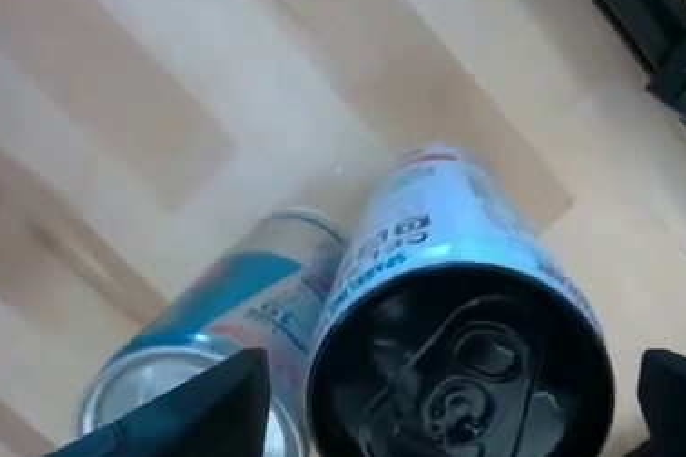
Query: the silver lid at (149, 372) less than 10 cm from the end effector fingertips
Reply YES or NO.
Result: YES
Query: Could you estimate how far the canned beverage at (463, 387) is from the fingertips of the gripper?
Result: The gap from the gripper tips to the canned beverage at (463, 387) is around 0.1 in.
